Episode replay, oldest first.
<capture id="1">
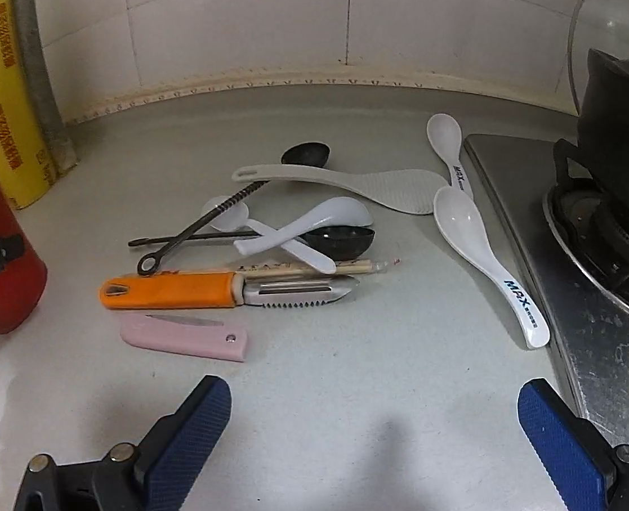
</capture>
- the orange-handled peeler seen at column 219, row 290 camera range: 0.225 metres
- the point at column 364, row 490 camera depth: 0.156 metres
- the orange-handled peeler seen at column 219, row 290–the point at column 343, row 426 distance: 0.117 metres
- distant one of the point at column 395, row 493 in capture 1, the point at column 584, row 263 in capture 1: The point at column 584, row 263 in capture 1
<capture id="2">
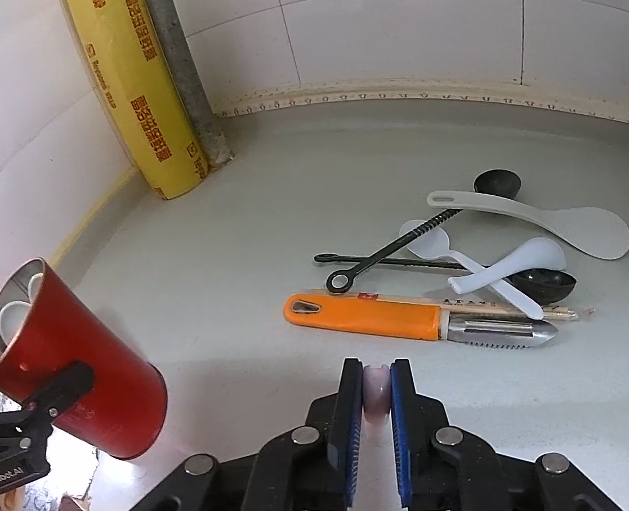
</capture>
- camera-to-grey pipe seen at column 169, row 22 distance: 0.324 metres
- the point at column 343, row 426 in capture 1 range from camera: 0.180 metres
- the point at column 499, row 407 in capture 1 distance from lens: 0.172 metres
